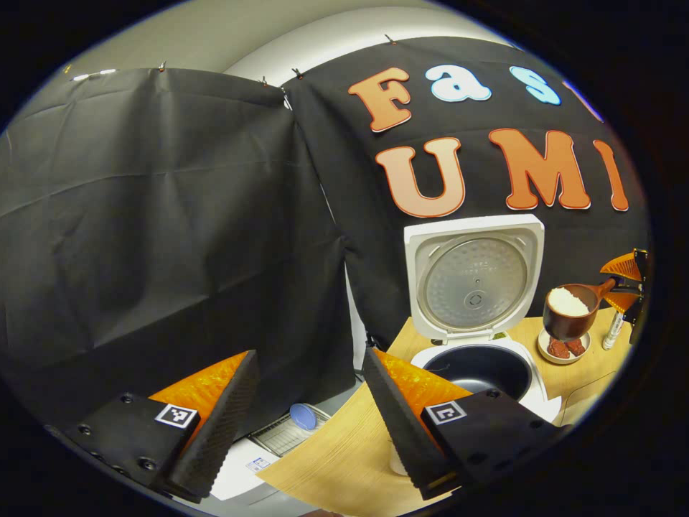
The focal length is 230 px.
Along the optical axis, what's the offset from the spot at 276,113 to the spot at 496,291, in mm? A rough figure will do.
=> -565 mm
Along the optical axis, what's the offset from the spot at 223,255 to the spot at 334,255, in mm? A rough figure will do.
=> 468 mm
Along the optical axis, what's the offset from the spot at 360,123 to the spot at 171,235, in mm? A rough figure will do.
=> -407 mm
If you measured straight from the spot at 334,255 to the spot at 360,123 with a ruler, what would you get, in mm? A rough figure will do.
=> 711 mm
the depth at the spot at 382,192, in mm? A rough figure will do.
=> 943 mm
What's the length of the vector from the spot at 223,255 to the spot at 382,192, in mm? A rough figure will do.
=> 694 mm
